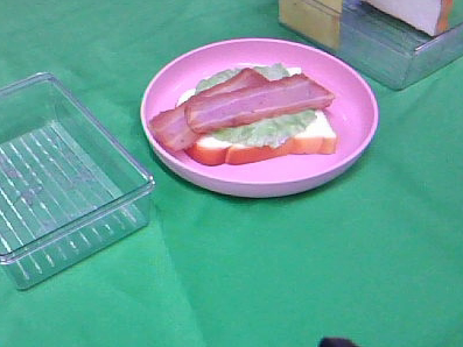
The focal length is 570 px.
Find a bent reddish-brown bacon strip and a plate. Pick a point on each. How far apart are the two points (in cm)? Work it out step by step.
Bent reddish-brown bacon strip: at (292, 93), depth ≈ 52.7 cm
Plate: at (285, 175), depth ≈ 50.0 cm
Offset across the image ≈ 7.8 cm
Depth offset = 52.7 - 50.0 = 2.7 cm
Total distance = √(offset across the image² + depth offset²) = √(7.8² + 2.7²) = 8.3 cm
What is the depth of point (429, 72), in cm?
58.1
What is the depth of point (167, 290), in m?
0.434
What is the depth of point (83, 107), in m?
0.505
